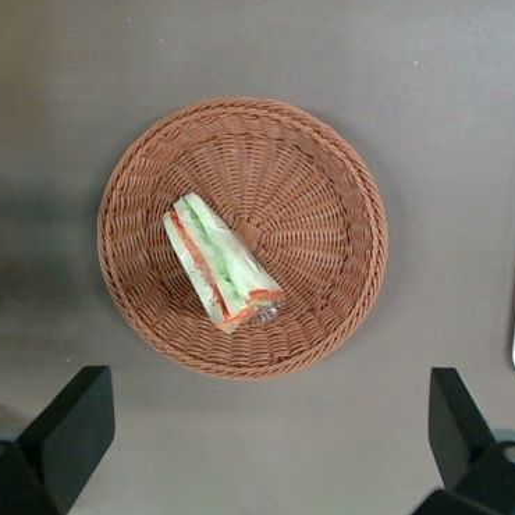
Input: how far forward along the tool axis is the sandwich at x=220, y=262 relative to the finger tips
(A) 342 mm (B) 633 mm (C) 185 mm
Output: A
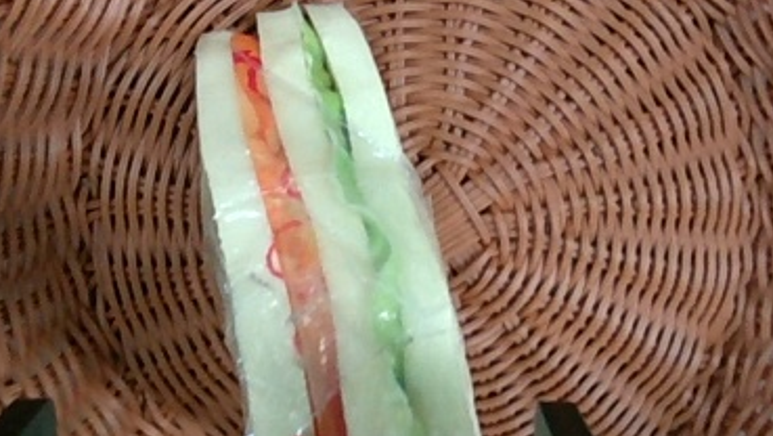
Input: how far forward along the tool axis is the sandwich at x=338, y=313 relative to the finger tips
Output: 18 mm.
